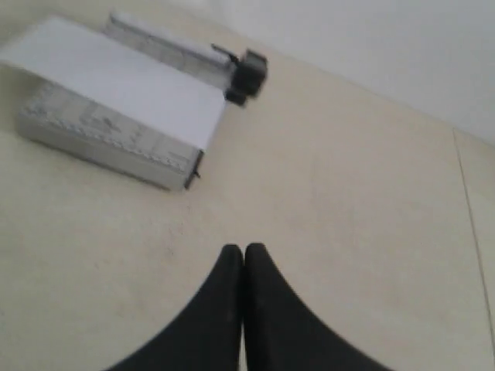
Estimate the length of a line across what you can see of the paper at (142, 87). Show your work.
True size: about 23.9 cm
Endpoints: (22, 35), (217, 120)
Size in the image = sqrt((217 - 22)^2 + (120 - 35)^2) = 213 px
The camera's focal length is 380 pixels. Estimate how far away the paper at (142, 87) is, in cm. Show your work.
Distance = focal length * true size / size in the image = 380 * 23.9 / 213 = 42.6 cm
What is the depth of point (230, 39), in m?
0.632
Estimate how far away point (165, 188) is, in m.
0.410
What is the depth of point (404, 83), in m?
0.645
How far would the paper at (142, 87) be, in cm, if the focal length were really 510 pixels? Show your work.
Distance = focal length * true size / size in the image = 510 * 23.9 / 213 = 57.2 cm
